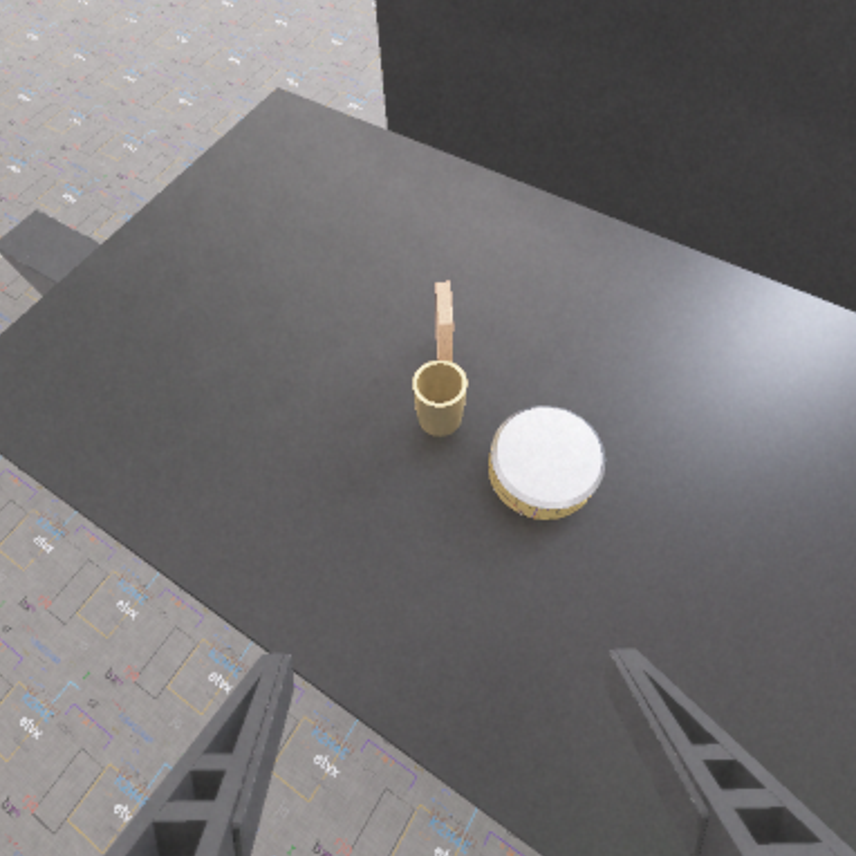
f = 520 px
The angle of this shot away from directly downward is 27 deg.
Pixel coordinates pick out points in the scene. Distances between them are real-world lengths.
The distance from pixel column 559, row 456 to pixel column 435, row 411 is 3.8in.
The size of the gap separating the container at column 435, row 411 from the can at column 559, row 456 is 1.3in.
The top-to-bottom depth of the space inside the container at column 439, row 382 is 2.0in.
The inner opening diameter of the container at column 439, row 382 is 1.4in.
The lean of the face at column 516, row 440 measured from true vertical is 90 deg.
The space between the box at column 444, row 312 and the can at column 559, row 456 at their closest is 2.8in.
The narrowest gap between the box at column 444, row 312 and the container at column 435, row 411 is 0.7in.
